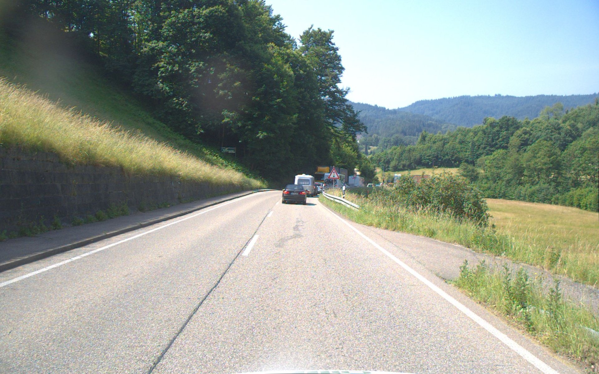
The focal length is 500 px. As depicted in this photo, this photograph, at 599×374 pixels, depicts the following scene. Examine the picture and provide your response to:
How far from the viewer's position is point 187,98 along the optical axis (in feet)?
245

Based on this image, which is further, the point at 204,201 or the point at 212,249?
the point at 204,201

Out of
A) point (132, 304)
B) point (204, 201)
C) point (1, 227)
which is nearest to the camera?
point (132, 304)

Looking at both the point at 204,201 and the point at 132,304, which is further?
the point at 204,201

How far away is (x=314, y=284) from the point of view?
24.9 feet

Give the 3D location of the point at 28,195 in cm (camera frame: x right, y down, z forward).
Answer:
(-668, 26, 1221)

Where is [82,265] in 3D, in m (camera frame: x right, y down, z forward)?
(-3.89, 1.36, 8.82)

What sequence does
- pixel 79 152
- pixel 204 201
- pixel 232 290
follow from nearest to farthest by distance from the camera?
pixel 232 290
pixel 79 152
pixel 204 201

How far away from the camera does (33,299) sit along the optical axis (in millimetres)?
6277

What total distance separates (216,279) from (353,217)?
544 inches

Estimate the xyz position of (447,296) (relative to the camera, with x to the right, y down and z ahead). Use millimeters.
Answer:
(1939, 1458, 6825)

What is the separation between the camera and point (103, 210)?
16.8 metres

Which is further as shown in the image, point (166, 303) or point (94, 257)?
point (94, 257)

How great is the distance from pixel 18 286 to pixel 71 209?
26.0 ft

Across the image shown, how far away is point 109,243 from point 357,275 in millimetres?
6339

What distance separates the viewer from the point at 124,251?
1055cm

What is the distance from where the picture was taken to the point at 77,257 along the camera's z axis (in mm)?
9650

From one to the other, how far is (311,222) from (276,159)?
5472 cm

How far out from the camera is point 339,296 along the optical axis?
690 centimetres

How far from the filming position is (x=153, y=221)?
1724cm

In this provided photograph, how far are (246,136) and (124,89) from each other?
20.4 meters

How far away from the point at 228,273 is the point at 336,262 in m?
2.35

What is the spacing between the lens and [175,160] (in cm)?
2858
